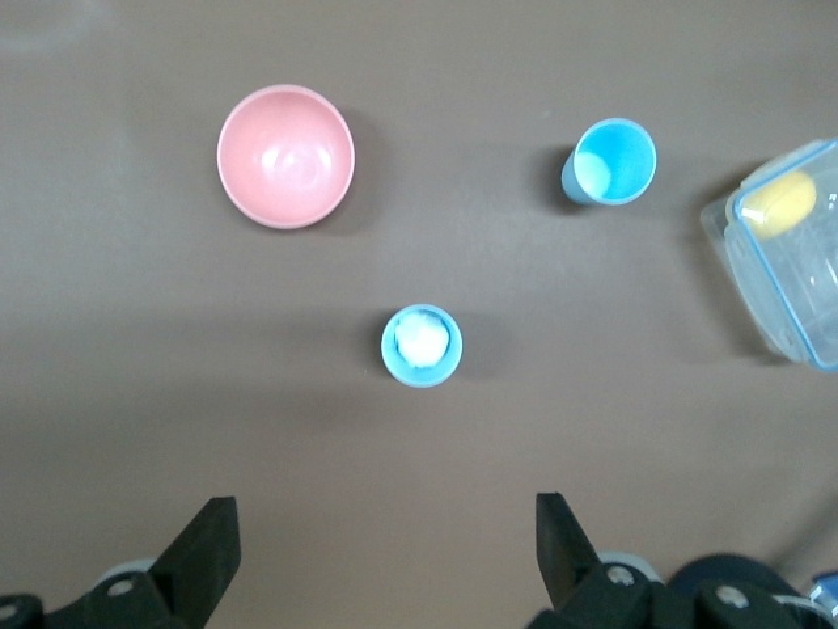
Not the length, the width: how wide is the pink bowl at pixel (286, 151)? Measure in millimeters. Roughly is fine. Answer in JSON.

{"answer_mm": 131}

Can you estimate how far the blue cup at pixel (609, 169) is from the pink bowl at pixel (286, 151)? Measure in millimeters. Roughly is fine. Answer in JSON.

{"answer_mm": 338}

